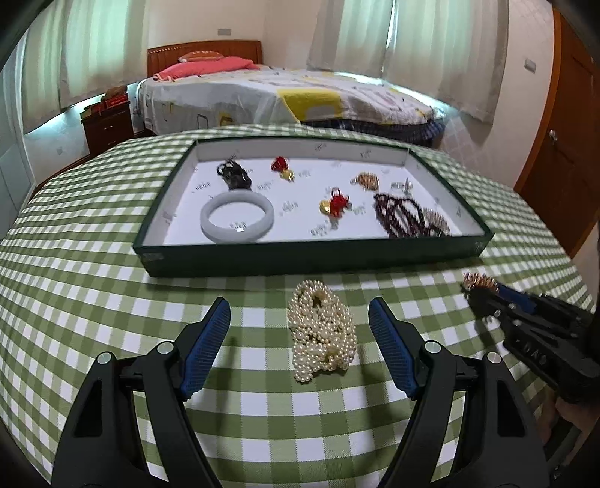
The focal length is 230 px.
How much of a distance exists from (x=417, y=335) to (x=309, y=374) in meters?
0.067

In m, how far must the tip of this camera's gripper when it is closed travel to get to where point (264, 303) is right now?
0.035

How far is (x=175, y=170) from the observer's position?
215mm

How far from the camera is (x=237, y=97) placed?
538mm

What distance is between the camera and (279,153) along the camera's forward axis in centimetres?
31.0

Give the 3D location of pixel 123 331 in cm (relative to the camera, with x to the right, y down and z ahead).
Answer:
(-12.5, 6.3, 12.0)

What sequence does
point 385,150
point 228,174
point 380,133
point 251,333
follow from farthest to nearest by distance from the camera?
point 380,133
point 385,150
point 228,174
point 251,333

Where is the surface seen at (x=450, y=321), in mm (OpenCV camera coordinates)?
(121, 64, 151)

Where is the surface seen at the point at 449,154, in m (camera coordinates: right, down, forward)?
(1.121, -0.662, 1.383)

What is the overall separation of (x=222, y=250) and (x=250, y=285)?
36 millimetres

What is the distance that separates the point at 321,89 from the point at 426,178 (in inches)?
17.00

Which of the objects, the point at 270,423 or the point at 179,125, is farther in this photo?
the point at 179,125

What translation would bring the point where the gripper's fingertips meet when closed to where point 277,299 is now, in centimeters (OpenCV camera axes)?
(-1.6, 0.5, 2.7)

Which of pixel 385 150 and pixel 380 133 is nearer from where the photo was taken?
pixel 385 150

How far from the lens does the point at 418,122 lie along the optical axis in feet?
3.372

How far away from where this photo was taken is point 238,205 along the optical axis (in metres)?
0.226

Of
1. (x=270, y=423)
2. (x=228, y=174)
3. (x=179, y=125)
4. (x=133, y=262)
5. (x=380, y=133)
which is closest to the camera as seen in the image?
(x=270, y=423)

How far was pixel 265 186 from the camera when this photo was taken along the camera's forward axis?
0.847 feet

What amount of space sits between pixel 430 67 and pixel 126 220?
1820 mm

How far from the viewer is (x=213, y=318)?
0.094 m

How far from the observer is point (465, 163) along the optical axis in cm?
131.9

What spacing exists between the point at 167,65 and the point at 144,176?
7.413 ft

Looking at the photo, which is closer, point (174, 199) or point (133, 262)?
point (133, 262)

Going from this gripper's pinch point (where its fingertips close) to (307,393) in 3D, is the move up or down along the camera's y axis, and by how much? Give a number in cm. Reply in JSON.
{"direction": "down", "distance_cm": 5.2}

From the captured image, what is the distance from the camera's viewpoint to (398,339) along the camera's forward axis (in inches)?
3.19

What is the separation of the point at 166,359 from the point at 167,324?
82mm

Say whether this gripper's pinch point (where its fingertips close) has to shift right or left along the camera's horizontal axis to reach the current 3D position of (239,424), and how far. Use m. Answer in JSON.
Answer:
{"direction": "left", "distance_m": 0.033}
